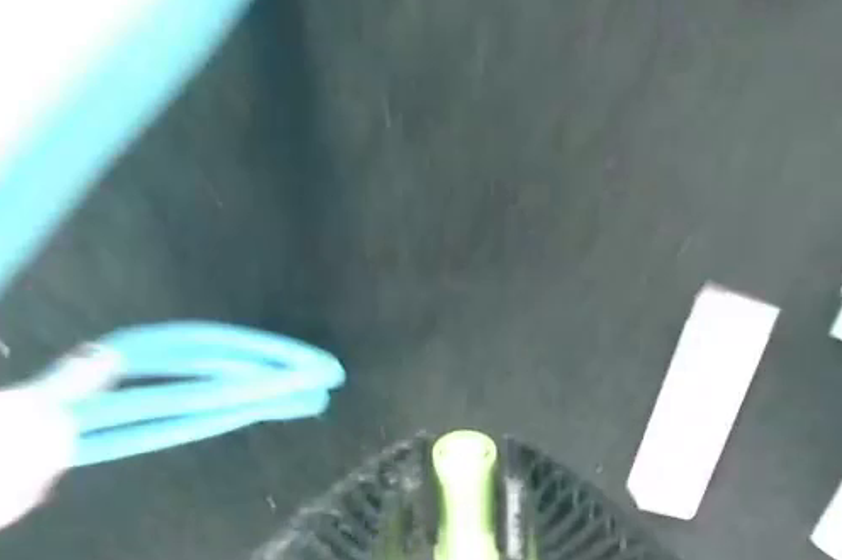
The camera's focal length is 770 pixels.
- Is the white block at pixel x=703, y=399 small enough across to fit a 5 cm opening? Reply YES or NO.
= YES
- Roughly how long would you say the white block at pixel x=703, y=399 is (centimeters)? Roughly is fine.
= 7
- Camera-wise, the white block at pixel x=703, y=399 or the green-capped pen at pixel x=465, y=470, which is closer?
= green-capped pen
